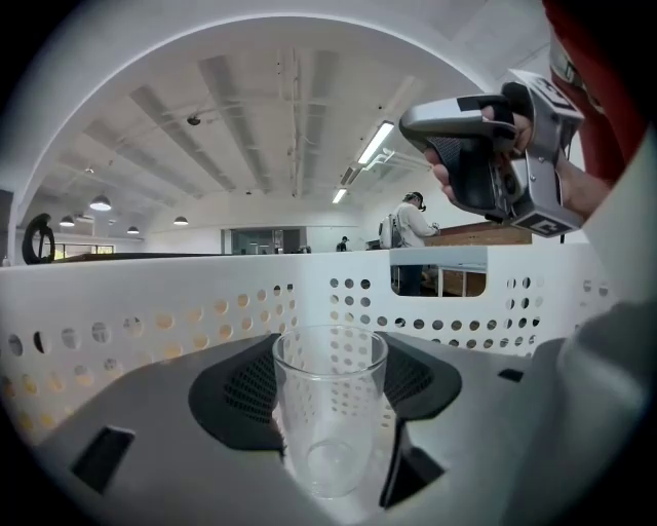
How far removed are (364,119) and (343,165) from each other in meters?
1.740

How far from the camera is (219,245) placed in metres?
5.603

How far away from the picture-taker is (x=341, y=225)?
665.5 cm

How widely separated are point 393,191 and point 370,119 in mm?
2666

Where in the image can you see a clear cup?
(329,410)

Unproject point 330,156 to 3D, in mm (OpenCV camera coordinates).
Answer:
(80, -2726, 3624)

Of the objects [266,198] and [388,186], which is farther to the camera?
[266,198]

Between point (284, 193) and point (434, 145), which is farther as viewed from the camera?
point (284, 193)

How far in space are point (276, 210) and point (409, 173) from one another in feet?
16.475

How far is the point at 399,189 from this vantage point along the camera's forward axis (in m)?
4.271

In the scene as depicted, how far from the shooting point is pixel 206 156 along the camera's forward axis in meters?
3.238

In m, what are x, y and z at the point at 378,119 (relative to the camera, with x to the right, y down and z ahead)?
(0.952, -2.617, 2.211)

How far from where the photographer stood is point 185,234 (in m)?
5.173

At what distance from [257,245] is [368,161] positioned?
5428mm

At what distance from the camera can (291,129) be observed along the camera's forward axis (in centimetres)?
270.0

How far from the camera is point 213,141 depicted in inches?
106.87

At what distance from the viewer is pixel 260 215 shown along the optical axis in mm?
5957
